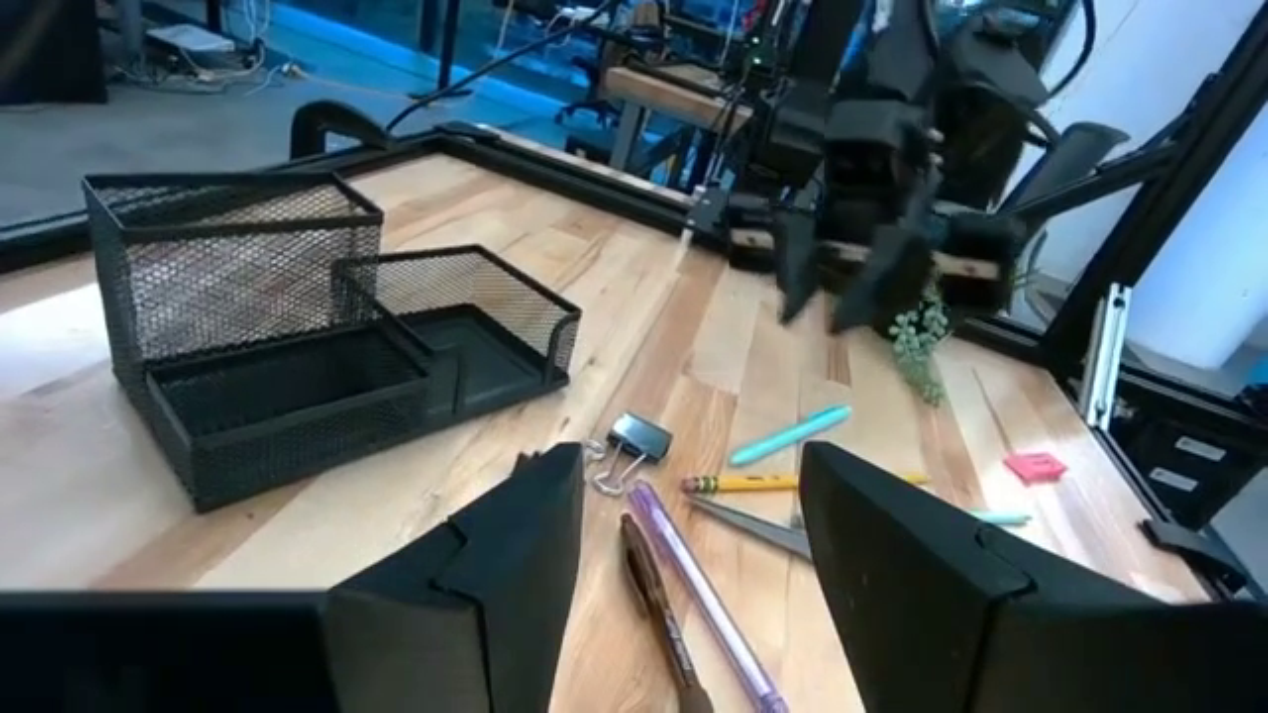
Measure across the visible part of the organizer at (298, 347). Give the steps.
True size ≈ 13.9 cm
Opposite edges: (288, 174), (384, 447)
Apparent size = √((384 - 288)² + (447 - 174)²) = 289 px
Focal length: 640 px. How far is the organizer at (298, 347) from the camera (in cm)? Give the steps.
Depth = focal length · true size / apparent size = 640 · 13.9 / 289 = 30.8 cm
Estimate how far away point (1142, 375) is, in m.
0.703
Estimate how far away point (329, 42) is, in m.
4.321
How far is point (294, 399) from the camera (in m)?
0.304
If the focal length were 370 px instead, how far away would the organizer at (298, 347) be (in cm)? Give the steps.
Depth = focal length · true size / apparent size = 370 · 13.9 / 289 = 17.8 cm
